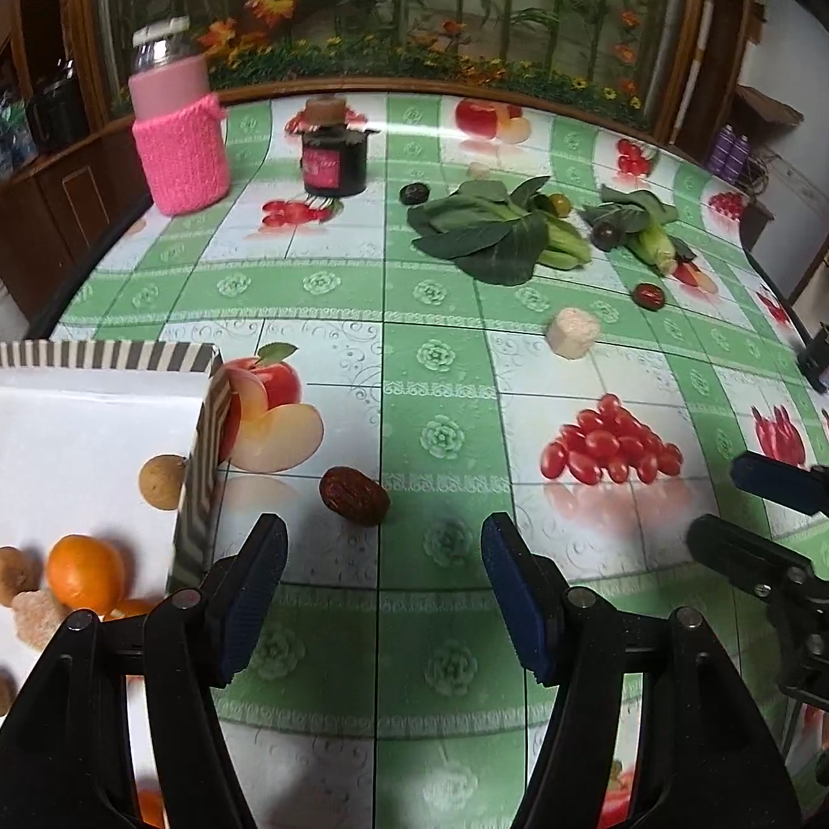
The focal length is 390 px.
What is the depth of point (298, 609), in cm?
13.5
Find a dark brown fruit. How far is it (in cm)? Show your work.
Pixel: (347, 490)
Edges: (321, 478), (385, 512)
Size in pixels = √((385 − 321)² + (512 − 478)²) = 72 px
Physical size ≈ 2.8 cm
Depth = focal length × physical size / size in pixels = 390 × 2.8 / 72 = 15.2 cm
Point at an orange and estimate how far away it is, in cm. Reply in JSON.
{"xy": [85, 571], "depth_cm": 10.4}
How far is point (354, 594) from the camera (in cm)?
14.0
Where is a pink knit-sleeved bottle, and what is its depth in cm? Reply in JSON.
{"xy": [177, 127], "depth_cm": 21.4}
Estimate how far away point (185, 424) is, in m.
0.169
